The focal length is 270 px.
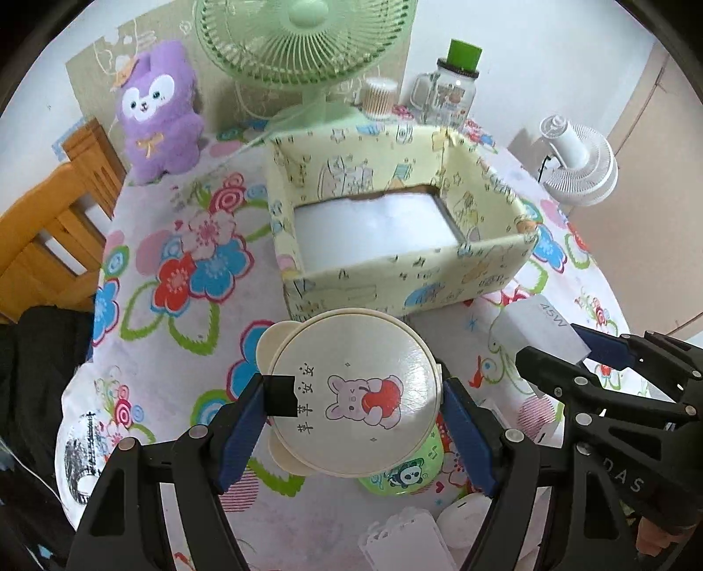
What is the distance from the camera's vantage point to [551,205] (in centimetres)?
34.9

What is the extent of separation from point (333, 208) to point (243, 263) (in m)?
0.11

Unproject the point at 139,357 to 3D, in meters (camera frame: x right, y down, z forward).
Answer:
(-0.213, 0.050, 0.202)

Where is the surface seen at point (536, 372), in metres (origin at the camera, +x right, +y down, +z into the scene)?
(0.096, 0.035, 0.115)

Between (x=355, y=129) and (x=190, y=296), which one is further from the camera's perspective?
(x=190, y=296)

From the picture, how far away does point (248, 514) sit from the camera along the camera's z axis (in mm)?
159

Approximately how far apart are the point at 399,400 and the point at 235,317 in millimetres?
179

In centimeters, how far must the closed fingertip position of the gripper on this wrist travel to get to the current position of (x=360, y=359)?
2.7

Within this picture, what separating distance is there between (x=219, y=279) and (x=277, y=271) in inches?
2.35

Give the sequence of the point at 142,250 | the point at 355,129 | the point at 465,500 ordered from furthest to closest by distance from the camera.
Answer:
the point at 142,250
the point at 355,129
the point at 465,500

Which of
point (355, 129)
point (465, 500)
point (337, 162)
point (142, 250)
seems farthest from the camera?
point (142, 250)

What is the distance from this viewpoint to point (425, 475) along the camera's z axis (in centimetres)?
17.7

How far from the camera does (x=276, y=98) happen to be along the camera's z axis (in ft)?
1.17

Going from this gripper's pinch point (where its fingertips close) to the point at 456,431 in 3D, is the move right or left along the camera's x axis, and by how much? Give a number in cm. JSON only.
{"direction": "right", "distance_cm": 4.0}

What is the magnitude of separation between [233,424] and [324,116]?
1.369 feet

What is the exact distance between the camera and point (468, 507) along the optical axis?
15.7 centimetres

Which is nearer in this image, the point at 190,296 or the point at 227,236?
the point at 190,296

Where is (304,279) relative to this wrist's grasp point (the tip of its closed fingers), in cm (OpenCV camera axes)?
(-2.6, -4.9, 0.7)

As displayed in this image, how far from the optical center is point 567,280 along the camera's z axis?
0.28 meters

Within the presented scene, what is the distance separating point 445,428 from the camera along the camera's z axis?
0.20 metres

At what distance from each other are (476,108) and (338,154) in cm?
55.4

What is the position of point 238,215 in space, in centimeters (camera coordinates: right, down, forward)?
(-13.3, -10.5, 27.9)

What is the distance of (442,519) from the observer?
16.0cm

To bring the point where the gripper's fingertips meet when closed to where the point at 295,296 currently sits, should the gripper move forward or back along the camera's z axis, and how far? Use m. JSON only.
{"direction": "forward", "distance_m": 0.019}

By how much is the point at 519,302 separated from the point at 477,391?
0.11 m

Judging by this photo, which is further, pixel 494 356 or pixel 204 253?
pixel 204 253

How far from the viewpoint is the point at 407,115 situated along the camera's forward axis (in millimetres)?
416
